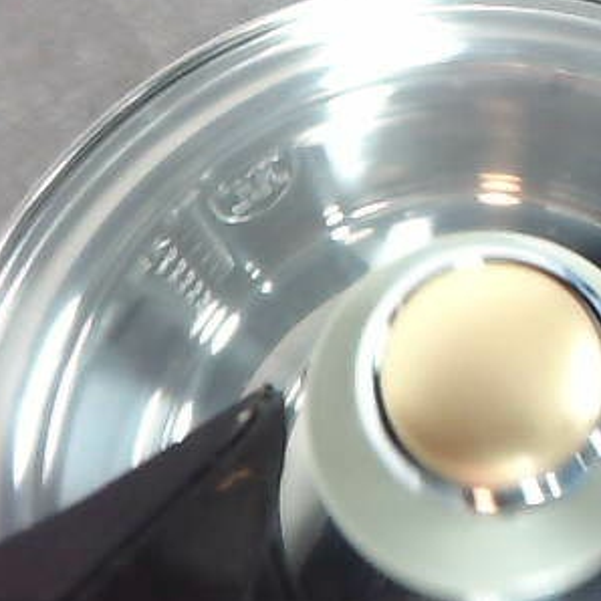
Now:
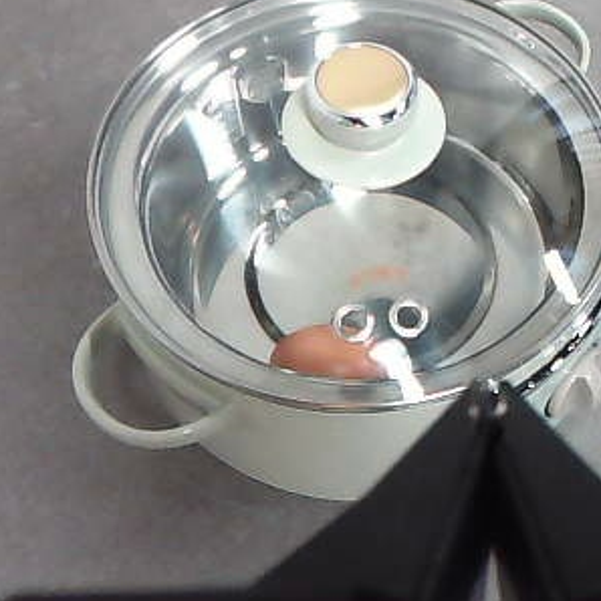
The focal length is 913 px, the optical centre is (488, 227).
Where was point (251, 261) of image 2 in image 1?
hidden
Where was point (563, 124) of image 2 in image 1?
out of view
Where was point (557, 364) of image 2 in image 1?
out of view
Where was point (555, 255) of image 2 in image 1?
out of view
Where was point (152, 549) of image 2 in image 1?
out of view
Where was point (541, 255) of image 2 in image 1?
out of view
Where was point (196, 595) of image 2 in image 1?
on the gripper
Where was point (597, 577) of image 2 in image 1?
on the gripper
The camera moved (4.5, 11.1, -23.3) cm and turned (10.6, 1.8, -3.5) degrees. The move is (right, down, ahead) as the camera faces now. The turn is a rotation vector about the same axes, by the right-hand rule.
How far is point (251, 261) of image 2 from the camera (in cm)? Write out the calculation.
In image 1: hidden, so can't triangulate
Depth ≈ 50.7 cm
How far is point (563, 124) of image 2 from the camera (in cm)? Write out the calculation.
In image 1: out of view, so can't triangulate
Depth ≈ 46.1 cm
